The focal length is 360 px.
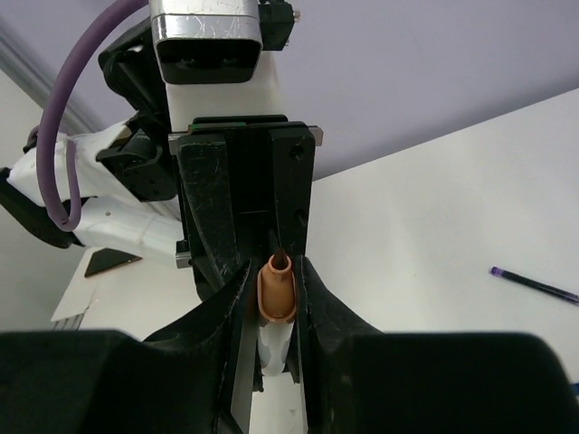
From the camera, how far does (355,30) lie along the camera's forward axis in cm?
52.6

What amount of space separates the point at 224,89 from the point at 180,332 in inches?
5.28

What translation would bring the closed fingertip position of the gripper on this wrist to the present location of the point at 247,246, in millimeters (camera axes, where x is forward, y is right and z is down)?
(33, -17, -6)

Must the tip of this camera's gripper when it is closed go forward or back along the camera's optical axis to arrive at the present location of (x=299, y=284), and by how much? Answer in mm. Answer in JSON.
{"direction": "back", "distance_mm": 38}

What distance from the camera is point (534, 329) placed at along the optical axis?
1.217 ft

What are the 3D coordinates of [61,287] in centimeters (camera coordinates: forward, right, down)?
(90.3, -58.8, 17.2)

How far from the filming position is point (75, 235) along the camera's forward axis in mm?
455

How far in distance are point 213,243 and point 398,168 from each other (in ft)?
1.652

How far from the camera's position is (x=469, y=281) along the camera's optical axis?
0.433 m

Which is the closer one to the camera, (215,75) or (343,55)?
(215,75)

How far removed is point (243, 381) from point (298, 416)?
1.266 feet

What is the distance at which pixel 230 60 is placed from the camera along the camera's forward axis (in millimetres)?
156

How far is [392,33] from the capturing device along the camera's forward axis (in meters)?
0.529

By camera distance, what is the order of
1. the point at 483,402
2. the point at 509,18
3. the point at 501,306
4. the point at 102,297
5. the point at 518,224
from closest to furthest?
the point at 483,402
the point at 501,306
the point at 518,224
the point at 509,18
the point at 102,297

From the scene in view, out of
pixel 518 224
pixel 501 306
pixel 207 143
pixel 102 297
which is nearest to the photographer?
pixel 207 143

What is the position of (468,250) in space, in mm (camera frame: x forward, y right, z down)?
(461, 229, 39)

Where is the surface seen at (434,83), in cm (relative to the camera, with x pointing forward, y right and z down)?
(58.2, 23.5, -22.3)

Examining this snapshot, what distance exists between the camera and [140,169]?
284 mm

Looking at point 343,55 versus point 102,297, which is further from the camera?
point 102,297

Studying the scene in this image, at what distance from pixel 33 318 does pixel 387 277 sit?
2.795 ft

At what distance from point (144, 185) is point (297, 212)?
0.565 feet

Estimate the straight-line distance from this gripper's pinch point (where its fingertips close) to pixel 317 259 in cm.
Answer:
41.7

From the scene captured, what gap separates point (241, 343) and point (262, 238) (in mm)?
104

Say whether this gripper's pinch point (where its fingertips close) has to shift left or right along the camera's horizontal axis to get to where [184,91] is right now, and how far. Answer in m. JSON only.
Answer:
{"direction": "left", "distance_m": 0.047}

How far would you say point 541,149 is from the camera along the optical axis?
512 mm

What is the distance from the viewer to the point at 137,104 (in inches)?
9.77

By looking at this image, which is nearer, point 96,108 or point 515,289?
point 515,289
